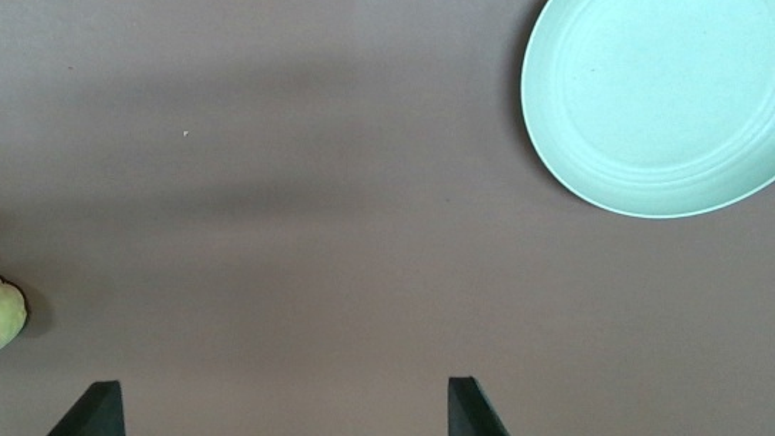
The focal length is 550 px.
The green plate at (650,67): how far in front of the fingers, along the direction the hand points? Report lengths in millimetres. 273 mm or so.
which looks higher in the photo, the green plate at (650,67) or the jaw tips In the photo, the green plate at (650,67) appears higher than the jaw tips.
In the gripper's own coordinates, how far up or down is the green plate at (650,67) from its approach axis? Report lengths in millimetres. You'd move 121 mm up.
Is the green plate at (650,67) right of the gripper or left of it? I'd say right.
